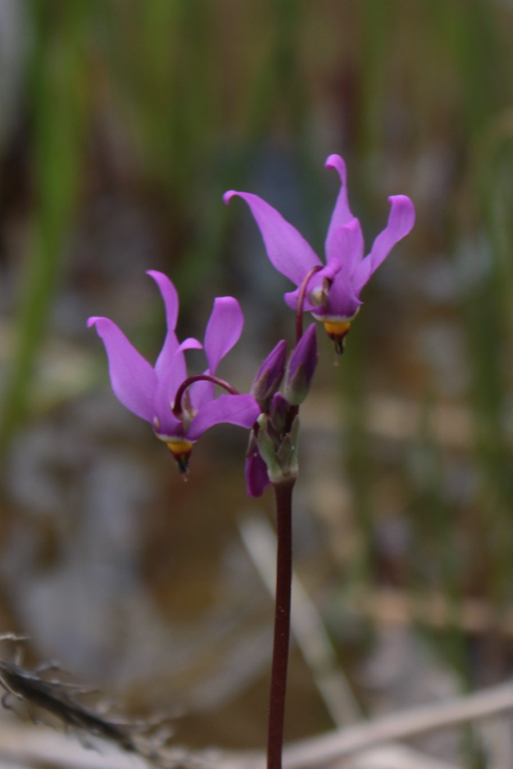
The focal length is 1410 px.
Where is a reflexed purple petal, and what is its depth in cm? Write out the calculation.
Position in the image: (169, 319)
Opposite edges: (162, 272), (167, 367)
Size in the image = sqrt((167 - 162)^2 + (367 - 272)^2) = 95 px
Actual size: about 1.0 cm
Distance = focal length * actual size / size in the image = 1410 * 1.0 / 95 = 14.8 cm
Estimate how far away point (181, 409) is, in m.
0.156
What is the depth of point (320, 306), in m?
0.154
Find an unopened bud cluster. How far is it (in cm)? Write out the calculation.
Position in the image: (280, 413)
Opposite edges: (259, 495), (312, 323)
Size in the image = sqrt((312 - 259)^2 + (495 - 323)^2) = 180 px
Actual size: about 1.9 cm
Distance = focal length * actual size / size in the image = 1410 * 1.9 / 180 = 14.9 cm
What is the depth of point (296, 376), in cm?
14.8
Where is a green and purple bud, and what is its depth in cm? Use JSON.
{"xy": [301, 368], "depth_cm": 14.9}
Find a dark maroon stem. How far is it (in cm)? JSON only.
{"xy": [302, 301], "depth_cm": 14.8}
